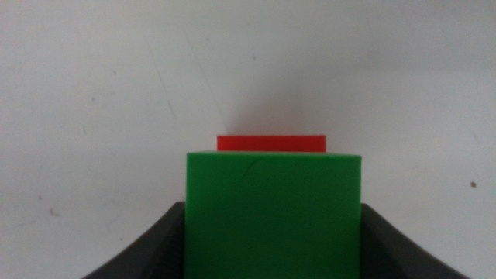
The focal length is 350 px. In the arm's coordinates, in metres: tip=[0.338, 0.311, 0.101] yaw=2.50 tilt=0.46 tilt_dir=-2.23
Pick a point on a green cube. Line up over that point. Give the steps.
Green cube: pixel (273, 213)
Spot straight below the gripper: (267, 232)
Offset right in the picture ≈ 0.001 m
Offset up in the picture ≈ 0.007 m
Picture right, in the arm's axes = (cos(yaw), sin(yaw)) = (cos(2.50), sin(2.50)) = (-0.801, 0.598)
Picture up, in the arm's axes = (-sin(yaw), cos(yaw)) = (-0.598, -0.801)
Move = offset right × picture right + offset up × picture up = 0.001 × (-0.801, 0.598) + 0.007 × (-0.598, -0.801) = (-0.005, -0.005) m
Target = tip + move = (0.338, 0.311) + (-0.005, -0.005) = (0.333, 0.306) m
Distance to move = √((-0.005)² + (-0.005)²) = 0.007 m
Lined up before the move (within 0.02 m)? 0.007 < 0.02, so yes
